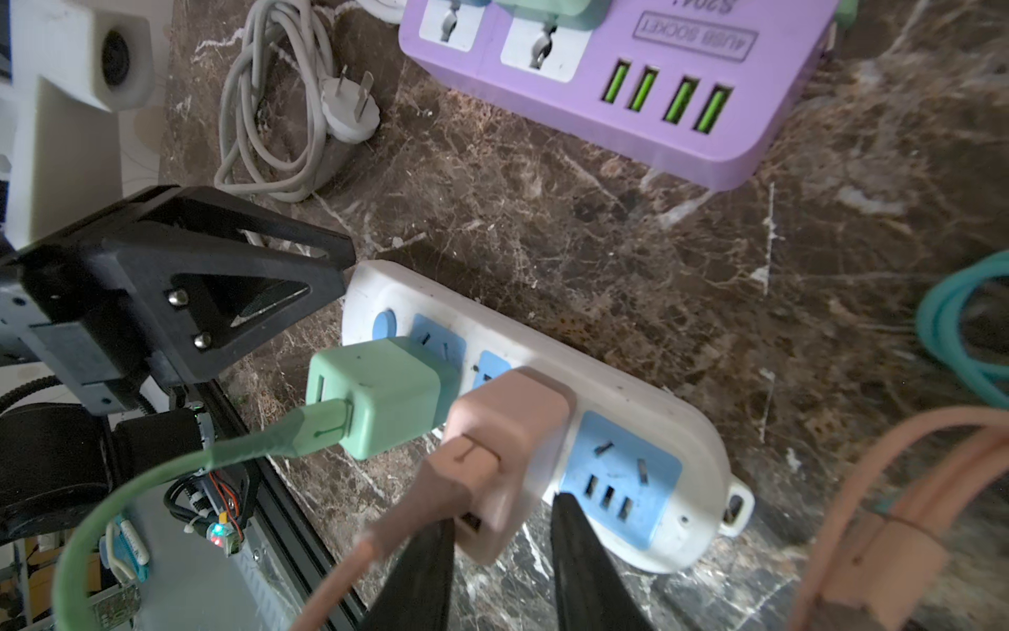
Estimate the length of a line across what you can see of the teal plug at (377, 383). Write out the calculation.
True span ≈ 4.1 cm
Endpoints: (362, 343), (401, 443)
Apparent span = √((401 − 362)² + (443 − 343)²) = 107 px
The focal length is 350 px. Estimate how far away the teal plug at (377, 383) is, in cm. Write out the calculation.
Depth = focal length × true span / apparent span = 350 × 4.1 / 107 = 13.4 cm
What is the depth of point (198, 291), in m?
0.155
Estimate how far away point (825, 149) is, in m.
0.110
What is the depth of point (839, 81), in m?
0.108
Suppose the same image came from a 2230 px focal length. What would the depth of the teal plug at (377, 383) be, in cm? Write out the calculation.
Depth = focal length × true span / apparent span = 2230 × 4.1 / 107 = 85.4 cm
